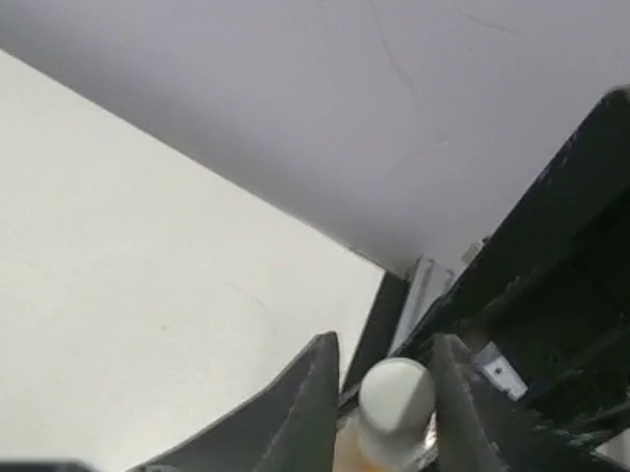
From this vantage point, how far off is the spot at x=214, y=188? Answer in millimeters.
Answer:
785 millimeters
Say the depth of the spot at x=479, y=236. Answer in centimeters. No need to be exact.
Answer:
80 centimeters
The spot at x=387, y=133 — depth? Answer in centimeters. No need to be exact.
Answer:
75 centimeters
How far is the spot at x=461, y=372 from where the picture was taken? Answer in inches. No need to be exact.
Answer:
4 inches
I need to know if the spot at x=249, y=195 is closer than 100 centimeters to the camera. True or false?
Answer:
true
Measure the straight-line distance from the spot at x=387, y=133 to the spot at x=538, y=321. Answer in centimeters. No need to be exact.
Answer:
57 centimeters
